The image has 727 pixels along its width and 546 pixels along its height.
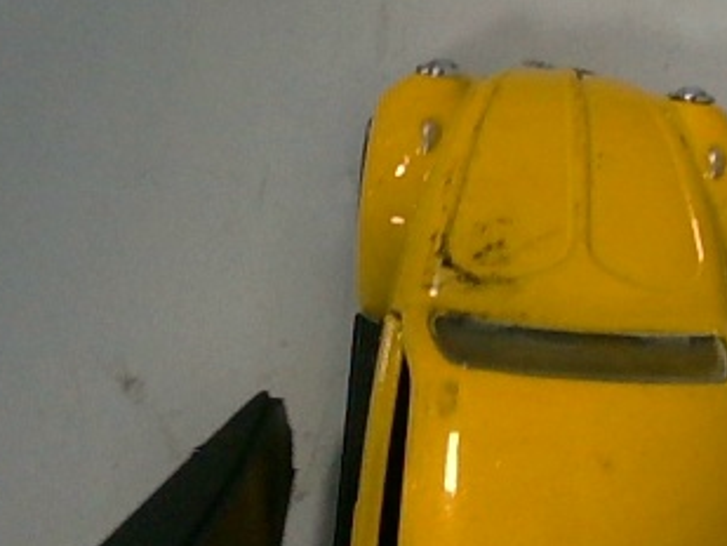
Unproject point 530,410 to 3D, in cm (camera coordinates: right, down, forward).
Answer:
(1.5, 1.2, 8.5)

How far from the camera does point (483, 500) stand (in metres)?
0.083

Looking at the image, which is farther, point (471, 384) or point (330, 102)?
point (330, 102)

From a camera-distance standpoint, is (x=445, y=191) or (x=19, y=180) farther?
(x=19, y=180)

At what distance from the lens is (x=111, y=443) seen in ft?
0.393

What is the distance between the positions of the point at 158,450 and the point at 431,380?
0.046m

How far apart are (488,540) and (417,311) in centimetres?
2.2

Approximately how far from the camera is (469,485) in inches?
3.28

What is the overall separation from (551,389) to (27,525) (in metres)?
0.068

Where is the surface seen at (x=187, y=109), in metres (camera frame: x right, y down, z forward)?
(-0.023, -0.022, 0.129)

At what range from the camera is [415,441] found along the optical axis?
86mm

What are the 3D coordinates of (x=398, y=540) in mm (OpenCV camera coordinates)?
(3, 24, 86)

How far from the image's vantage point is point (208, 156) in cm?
12.7

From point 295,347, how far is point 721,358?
53 millimetres

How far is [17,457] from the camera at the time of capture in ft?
0.394

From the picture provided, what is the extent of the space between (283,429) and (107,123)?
1.97 inches

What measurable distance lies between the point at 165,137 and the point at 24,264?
0.077ft

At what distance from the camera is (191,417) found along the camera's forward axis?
0.120 m

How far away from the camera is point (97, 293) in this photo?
0.124 m

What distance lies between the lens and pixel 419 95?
4.24 inches

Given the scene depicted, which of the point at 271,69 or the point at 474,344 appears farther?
the point at 271,69
